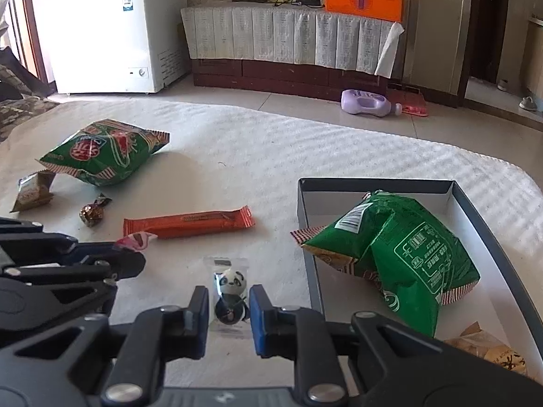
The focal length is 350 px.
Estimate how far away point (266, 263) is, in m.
0.29
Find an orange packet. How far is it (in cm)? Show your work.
Pixel: (209, 222)
Edge pixels: (123, 231), (252, 217)
Apparent span = sqrt((252 - 123)^2 + (231 - 217)^2) = 130 px
Physical span: about 12.4 cm
Depth = focal length * physical span / apparent span = 350 * 12.4 / 130 = 33.4 cm
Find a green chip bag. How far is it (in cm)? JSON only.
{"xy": [103, 153], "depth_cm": 36.3}
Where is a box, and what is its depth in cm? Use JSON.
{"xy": [500, 304], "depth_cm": 21.2}
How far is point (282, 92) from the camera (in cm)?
188.5
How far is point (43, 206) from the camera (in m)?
0.37
